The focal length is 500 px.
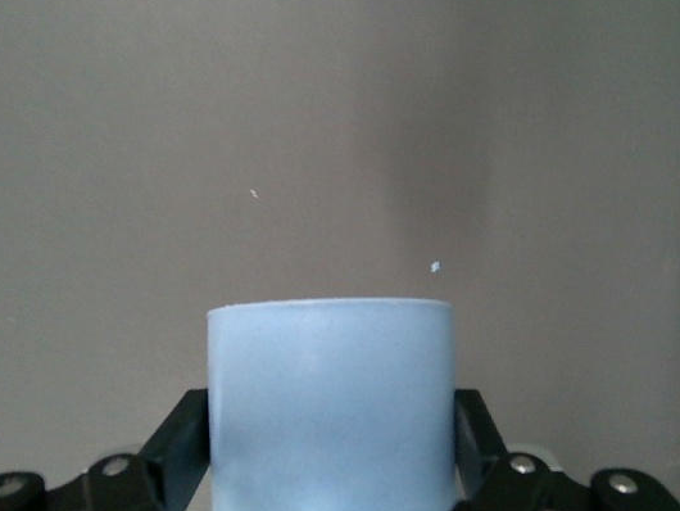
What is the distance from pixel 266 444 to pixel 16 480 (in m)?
0.052

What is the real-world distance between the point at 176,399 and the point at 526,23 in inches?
15.90

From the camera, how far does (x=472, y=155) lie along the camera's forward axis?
0.388 meters

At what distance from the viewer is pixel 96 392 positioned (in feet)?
1.272

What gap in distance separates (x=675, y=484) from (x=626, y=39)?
14.75 inches

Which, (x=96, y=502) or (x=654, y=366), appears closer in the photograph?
(x=96, y=502)

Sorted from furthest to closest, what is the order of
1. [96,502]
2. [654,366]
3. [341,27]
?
[654,366], [341,27], [96,502]

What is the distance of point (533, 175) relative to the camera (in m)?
0.391

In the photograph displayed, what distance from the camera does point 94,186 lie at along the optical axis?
0.377 meters

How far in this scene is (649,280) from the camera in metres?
0.401

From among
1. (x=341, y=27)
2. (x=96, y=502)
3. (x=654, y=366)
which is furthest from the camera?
(x=654, y=366)

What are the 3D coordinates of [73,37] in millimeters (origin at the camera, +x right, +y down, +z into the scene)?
(-199, -163, 369)

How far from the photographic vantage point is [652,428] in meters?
0.410

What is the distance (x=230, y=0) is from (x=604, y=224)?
0.344 metres

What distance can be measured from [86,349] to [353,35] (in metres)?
0.316

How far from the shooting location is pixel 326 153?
0.383m

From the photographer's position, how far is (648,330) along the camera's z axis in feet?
1.325

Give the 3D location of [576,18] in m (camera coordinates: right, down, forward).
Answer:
(0.190, -0.190, 0.383)

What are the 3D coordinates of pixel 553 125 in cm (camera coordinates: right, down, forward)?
(17.2, -10.5, 38.9)

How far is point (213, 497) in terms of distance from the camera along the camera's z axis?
137 mm

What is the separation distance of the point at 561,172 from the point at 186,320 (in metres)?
0.318

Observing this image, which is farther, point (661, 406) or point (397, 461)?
point (661, 406)

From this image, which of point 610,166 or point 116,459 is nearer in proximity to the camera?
point 116,459
